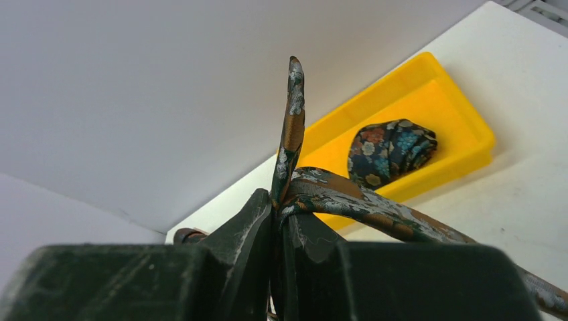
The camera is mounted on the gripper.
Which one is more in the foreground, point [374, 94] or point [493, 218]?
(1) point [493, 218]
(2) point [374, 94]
(1) point [493, 218]
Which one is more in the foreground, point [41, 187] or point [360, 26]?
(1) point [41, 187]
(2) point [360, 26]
(2) point [360, 26]
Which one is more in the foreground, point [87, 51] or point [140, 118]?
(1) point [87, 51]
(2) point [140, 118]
(1) point [87, 51]
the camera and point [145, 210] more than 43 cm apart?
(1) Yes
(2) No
(1) Yes
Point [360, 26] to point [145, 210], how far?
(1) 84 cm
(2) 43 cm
(1) 84 cm
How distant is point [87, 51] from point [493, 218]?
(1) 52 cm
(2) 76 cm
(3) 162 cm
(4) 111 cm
(2) 76 cm
